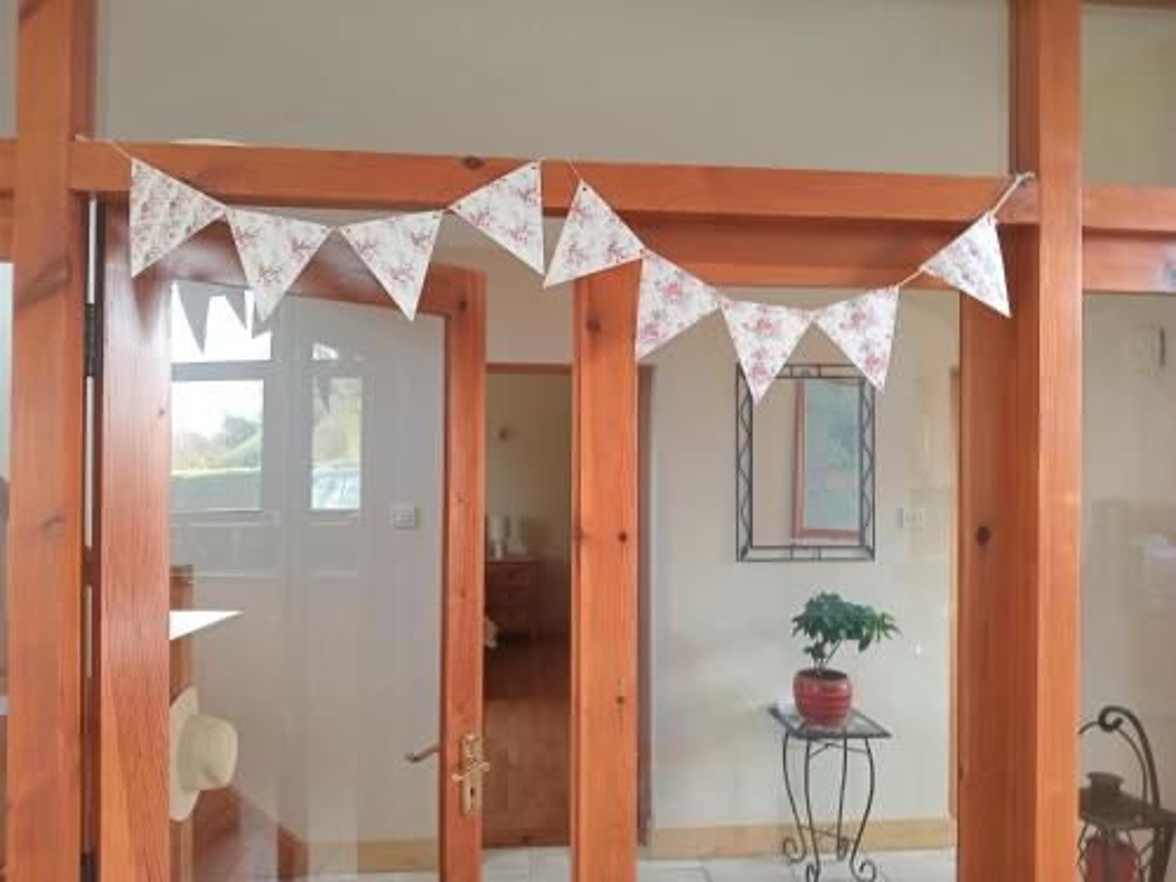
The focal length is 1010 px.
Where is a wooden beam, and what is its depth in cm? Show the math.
Pixel: (560, 184)
Endpoints: (74, 163), (1033, 198)
Size in pixels = √((1033 - 74)² + (198 - 163)²) = 960 px
Actual size ≈ 188.2 cm
Distance from the camera = focal length × actual size / size in pixels = 1010 × 188.2 / 960 = 198.0 cm
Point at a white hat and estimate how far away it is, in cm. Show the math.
Pixel: (198, 753)
Endpoints: (186, 817), (194, 690)
Size in pixels = √((194 - 186)² + (817 - 690)²) = 127 px
Actual size ≈ 26.6 cm
Distance from the camera = focal length × actual size / size in pixels = 1010 × 26.6 / 127 = 211.5 cm
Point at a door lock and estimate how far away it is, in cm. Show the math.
Pixel: (471, 774)
Endpoints: (469, 814), (471, 732)
Size in pixels = √((471 - 469)² + (814 - 732)²) = 82 px
Actual size ≈ 19.1 cm
Distance from the camera = focal length × actual size / size in pixels = 1010 × 19.1 / 82 = 235.3 cm
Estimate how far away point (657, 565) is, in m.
2.153
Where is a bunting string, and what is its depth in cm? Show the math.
Pixel: (572, 262)
Endpoints: (135, 219), (1010, 311)
Size in pixels = √((1010 - 135)² + (311 - 219)²) = 880 px
Actual size ≈ 172.3 cm
Distance from the camera = focal length × actual size / size in pixels = 1010 × 172.3 / 880 = 197.8 cm
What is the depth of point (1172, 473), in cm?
225.7
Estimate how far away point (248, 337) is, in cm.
219.1
